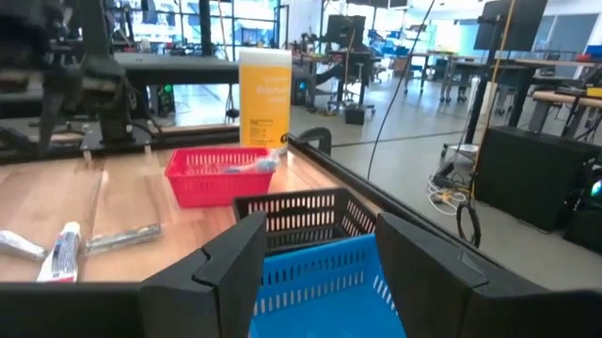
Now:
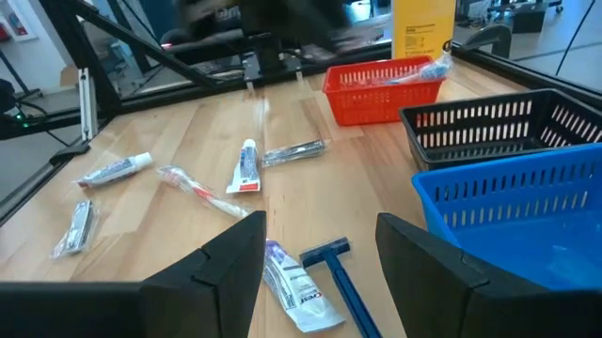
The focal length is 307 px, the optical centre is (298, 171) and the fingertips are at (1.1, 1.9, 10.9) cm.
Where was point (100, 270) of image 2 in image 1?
out of view
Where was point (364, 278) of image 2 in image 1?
out of view
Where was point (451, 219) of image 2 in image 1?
[267, 303]
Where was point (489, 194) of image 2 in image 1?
[296, 279]
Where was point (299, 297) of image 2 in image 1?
out of view
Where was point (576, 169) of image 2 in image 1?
[353, 254]
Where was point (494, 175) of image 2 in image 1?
[298, 262]
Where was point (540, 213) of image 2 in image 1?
[335, 290]
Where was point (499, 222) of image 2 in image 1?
[306, 301]
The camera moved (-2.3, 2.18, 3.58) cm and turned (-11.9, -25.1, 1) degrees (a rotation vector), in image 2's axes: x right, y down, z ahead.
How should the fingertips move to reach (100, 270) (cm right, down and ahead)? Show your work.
Match in image 1: out of view, so can't triangulate
Depth ≈ 27.8 cm
Right of the camera ≈ -18.2 cm
Down from the camera ≈ 9.1 cm
Offset = (right, down, depth) − fingertips = (-18.2, 9.1, 27.8) − (1.1, 1.9, 10.9) = (-19.3, 7.2, 16.9) cm
Between the fingers? no
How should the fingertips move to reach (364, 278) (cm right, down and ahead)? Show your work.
Match in image 1: out of view, so can't triangulate
Depth ≈ 22.3 cm
Right of the camera = (x − centre x) × depth ÷ focal length = (364 − 298) × 22.3 ÷ 307 = 4.8 cm
Down from the camera = (y − centre y) × depth ÷ focal length = (278 − 171) × 22.3 ÷ 307 = 7.8 cm
Offset = (right, down, depth) − fingertips = (4.8, 7.8, 22.3) − (1.1, 1.9, 10.9) = (3.7, 5.9, 11.4) cm
Between the fingers? no
